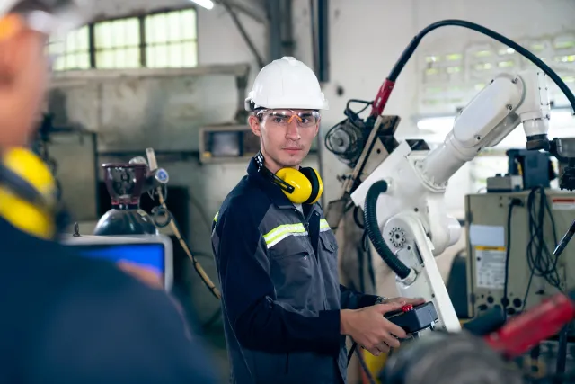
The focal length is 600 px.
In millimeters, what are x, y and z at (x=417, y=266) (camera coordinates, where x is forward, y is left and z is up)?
(2062, -443, -254)

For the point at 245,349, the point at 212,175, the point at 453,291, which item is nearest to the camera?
the point at 245,349

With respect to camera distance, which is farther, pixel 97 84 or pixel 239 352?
pixel 97 84

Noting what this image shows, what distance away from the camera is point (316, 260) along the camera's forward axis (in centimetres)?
172

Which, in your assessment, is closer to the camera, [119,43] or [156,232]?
[156,232]

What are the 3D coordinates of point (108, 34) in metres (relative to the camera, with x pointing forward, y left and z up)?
(5.72, 1.70, 1.49)

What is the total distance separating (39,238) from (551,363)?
266cm

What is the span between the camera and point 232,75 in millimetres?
5215

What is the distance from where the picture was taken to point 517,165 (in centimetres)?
339

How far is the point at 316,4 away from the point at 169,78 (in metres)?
1.48

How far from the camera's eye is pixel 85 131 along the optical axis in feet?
18.4

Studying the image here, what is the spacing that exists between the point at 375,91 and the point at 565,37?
1391 millimetres

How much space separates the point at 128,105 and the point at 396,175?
387cm

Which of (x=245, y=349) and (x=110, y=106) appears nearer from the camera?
(x=245, y=349)

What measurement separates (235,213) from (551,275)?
2.12m

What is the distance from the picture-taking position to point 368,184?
2.26 m

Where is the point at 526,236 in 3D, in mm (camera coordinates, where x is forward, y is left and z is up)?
(3162, -1252, -235)

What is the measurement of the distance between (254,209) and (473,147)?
0.83m

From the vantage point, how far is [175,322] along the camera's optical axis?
1.77 ft

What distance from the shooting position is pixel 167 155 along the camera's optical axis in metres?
5.39

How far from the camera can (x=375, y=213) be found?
83.7 inches

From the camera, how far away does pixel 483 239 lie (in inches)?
130

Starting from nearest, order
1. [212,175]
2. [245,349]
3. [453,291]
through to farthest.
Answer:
[245,349]
[453,291]
[212,175]
